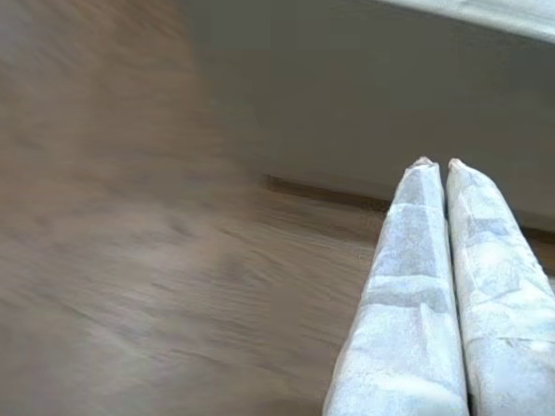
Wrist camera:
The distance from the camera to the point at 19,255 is 41.5 inches.
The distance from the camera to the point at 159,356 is 39.0 inches.
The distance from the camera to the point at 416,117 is 24.0 inches.
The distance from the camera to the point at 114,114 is 43.3 inches.
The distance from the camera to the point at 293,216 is 40.2 inches.
